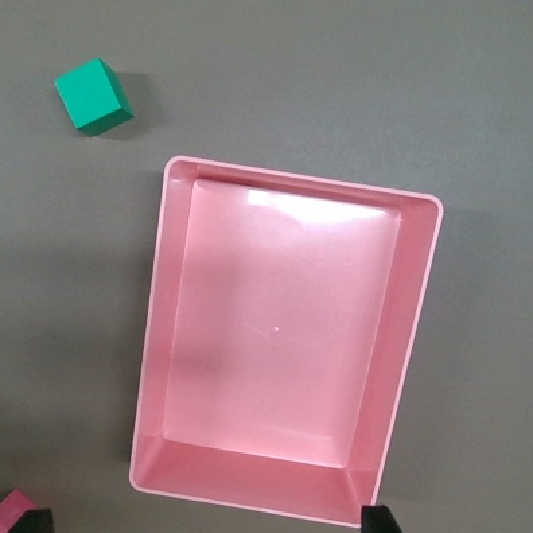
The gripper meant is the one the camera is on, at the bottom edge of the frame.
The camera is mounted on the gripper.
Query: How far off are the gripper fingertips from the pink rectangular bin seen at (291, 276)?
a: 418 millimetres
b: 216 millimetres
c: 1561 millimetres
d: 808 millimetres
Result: a
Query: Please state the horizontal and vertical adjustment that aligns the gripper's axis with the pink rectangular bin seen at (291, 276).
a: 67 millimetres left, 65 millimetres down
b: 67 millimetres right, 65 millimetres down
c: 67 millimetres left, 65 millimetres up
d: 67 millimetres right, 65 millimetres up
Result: d
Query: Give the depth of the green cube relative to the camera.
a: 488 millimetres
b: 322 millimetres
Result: a
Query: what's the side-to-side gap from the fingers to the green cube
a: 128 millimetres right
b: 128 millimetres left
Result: b
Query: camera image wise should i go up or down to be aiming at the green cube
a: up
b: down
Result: a
